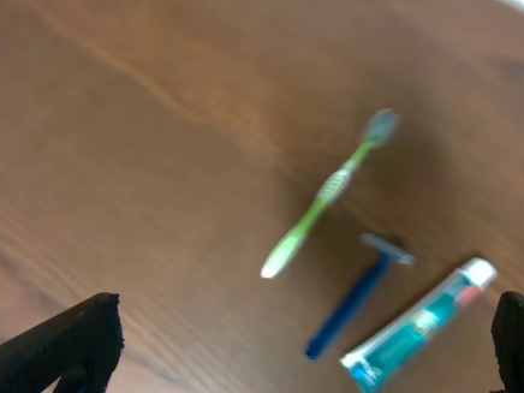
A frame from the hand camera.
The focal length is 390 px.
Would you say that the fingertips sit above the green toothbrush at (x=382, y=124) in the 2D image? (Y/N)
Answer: N.
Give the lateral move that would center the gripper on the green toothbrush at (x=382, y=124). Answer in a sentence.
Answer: The lateral offset of the green toothbrush from the gripper fingertips is 0.082 metres right.
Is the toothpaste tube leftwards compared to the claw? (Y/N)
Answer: N.
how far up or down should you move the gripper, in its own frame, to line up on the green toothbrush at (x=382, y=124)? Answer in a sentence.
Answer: The up/down offset of the green toothbrush at (x=382, y=124) from the tool axis, in the gripper frame, is 0.053 metres down.
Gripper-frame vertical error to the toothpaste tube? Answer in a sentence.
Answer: The up/down offset of the toothpaste tube from the tool axis, in the end effector's frame, is 0.190 metres down.
